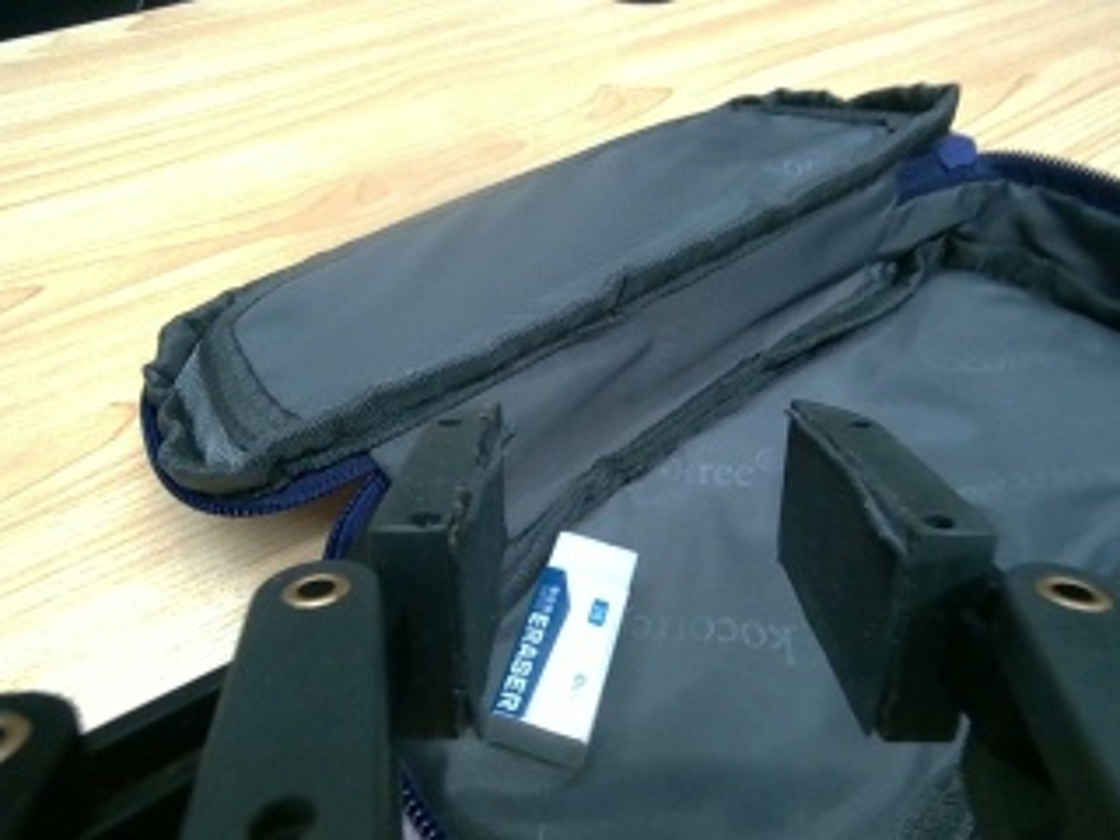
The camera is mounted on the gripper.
> What's the physical length of the white eraser?
4.3cm
> Can you tell how far the grey fabric pouch is from the camera?
18.5cm
> How far is the white eraser @ <547, 698> from the grey fabric pouch @ <785, 253>?
11.8cm
> The white eraser less wide than 3cm?
yep
> Give me the depth of the white eraser.
13.6cm
